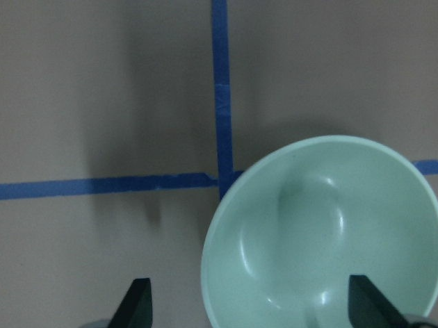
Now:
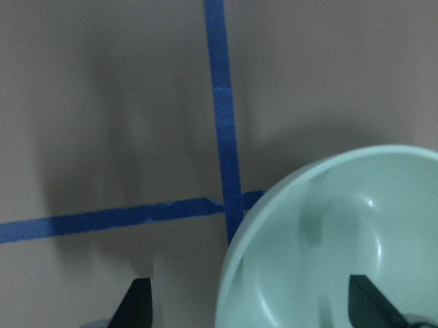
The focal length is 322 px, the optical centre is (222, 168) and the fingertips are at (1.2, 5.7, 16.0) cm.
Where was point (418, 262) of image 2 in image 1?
[375, 238]
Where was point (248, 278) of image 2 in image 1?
[233, 241]
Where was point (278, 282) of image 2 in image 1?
[259, 245]
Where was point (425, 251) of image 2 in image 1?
[381, 230]
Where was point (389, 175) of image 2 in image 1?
[349, 163]
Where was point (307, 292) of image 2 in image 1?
[282, 256]
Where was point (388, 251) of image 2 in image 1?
[351, 227]
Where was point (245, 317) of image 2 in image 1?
[229, 274]
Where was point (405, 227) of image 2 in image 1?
[365, 208]
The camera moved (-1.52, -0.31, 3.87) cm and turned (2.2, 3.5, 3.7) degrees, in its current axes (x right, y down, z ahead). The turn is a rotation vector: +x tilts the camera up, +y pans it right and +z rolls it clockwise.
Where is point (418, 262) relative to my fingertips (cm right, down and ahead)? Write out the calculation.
Match in image 1: (375, 238)
Lens distortion: small
Without the rotation = (375, 238) rotated by (-2.2, -3.5, -3.7) degrees = (357, 240)
Parallax in x = 357 - 418 = -61 px
Pixels from centre = 357 - 222 = 135 px
Depth = (focal length · move right - pixels from centre · move ahead) / parallax = (322 · (-1.52) - 135 · 3.87) / (-61) = (-489.44 - 522.45) / (-61) = -1011.89 / (-61) = 16.6 cm
Right of the camera = (x - centre x) · depth / focal length = (418 - 222) · 16.6 / 322 = 10.1 cm
Down from the camera = (y - centre y) · depth / focal length = (262 - 168) · 16.6 / 322 = 4.8 cm
From the fingertips = (right, down, depth) - fingertips = (10.1, 4.8, 16.6) - (1.2, 5.7, 16.0) = (8.9, -0.9, 0.6) cm
Would closing now pinch that exact spot? no
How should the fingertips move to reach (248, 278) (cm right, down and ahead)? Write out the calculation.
Match in image 1: (233, 241)
Lens distortion: small
Without the rotation = (233, 241) rotated by (-2.2, -3.5, -3.7) degrees = (218, 254)
Parallax in x = 218 - 248 = -30 px
Pixels from centre = 218 - 222 = -4 px
Depth = (focal length · move right - pixels from centre · move ahead) / parallax = (322 · (-1.52) - (-4) · 3.87) / (-30) = (-489.44 - (-15.48)) / (-30) = -473.96 / (-30) = 15.8 cm
Right of the camera = (x - centre x) · depth / focal length = (248 - 222) · 15.8 / 322 = 1.3 cm
Down from the camera = (y - centre y) · depth / focal length = (278 - 168) · 15.8 / 322 = 5.4 cm
From the fingertips = (right, down, depth) - fingertips = (1.3, 5.4, 15.8) - (1.2, 5.7, 16.0) = (0.1, -0.3, -0.2) cm
Would closing now pinch that exact spot? yes
